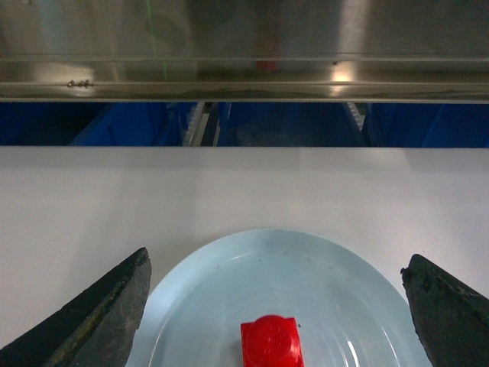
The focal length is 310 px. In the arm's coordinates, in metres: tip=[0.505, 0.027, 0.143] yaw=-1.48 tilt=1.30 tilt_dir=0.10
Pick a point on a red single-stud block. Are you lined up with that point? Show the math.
Red single-stud block: pixel (273, 346)
Where the gripper would land, going straight down: (272, 331)
Gap right in the picture ~ 0.000 m
Gap up in the picture ~ -0.006 m
Picture right, in the arm's axes = (cos(yaw), sin(yaw)) = (cos(-1.48), sin(-1.48)) = (0.091, -0.996)
Picture up, in the arm's axes = (-sin(yaw), cos(yaw)) = (0.996, 0.091)
Move = gap right * picture right + gap up * picture up = 0.000 * (0.091, -0.996) + (-0.006) * (0.996, 0.091) = (-0.006, -0.001) m
Target = tip + move = (0.505, 0.027) + (-0.006, -0.001) = (0.499, 0.026) m
Distance to move = sqrt((-0.006)**2 + (-0.001)**2) = 0.006 m
Lined up (within 0.02 m)? 0.006 < 0.02, so yes
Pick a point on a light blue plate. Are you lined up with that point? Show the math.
Light blue plate: pixel (252, 276)
Where the gripper would land, going straight down: (272, 331)
Gap right in the picture ~ -0.011 m
Gap up in the picture ~ 0.058 m
Picture right, in the arm's axes = (cos(yaw), sin(yaw)) = (cos(-1.48), sin(-1.48)) = (0.091, -0.996)
Picture up, in the arm's axes = (-sin(yaw), cos(yaw)) = (0.996, 0.091)
Move = gap right * picture right + gap up * picture up = -0.011 * (0.091, -0.996) + 0.058 * (0.996, 0.091) = (0.057, 0.016) m
Target = tip + move = (0.505, 0.027) + (0.057, 0.016) = (0.562, 0.043) m
Distance to move = sqrt(0.057**2 + 0.016**2) = 0.059 m
Lined up (within 0.02 m)? 0.059 >= 0.02, so no
